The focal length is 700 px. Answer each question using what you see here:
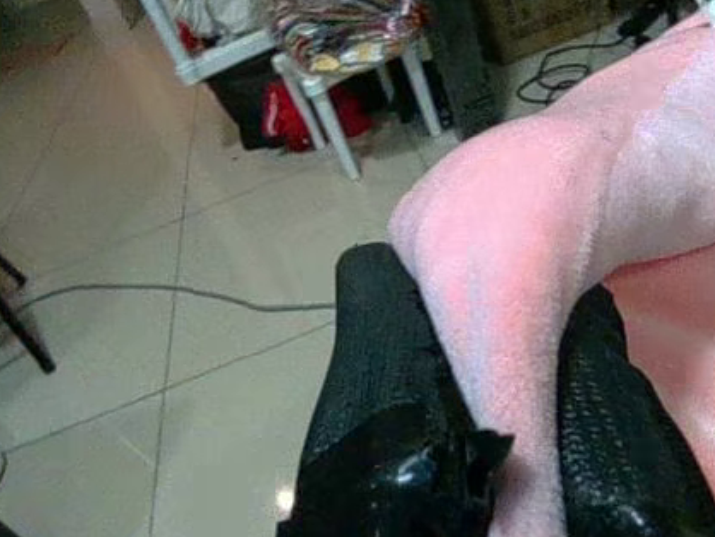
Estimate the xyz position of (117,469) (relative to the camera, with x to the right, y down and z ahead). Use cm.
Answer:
(-35.1, 29.3, 108.7)

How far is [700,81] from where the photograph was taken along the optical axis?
4.66 inches

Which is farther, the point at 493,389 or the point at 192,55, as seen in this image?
the point at 192,55

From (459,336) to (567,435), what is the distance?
0.042 ft

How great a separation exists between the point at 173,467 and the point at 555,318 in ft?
3.473

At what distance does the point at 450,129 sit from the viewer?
1467mm

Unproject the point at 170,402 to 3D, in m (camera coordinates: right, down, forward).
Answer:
(-0.292, 0.209, 1.147)

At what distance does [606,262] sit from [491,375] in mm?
25

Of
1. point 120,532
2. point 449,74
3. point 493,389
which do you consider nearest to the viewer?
point 493,389

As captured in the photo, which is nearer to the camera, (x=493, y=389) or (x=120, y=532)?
(x=493, y=389)

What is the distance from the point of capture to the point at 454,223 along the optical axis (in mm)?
72

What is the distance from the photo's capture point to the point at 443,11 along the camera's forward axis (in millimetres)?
1234

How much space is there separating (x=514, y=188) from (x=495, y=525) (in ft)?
0.105

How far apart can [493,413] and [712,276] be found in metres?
0.069

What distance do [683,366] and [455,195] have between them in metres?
0.060

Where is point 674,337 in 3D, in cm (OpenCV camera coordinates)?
(5.2, 1.1, 11.2)

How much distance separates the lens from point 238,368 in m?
1.147

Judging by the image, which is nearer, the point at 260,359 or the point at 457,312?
the point at 457,312

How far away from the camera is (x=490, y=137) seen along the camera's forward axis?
3.38 inches

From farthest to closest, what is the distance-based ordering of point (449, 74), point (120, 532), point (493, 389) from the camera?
point (449, 74) > point (120, 532) > point (493, 389)

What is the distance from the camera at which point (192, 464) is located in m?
1.039

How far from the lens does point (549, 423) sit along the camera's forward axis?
61mm

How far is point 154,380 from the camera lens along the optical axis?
120.6 centimetres
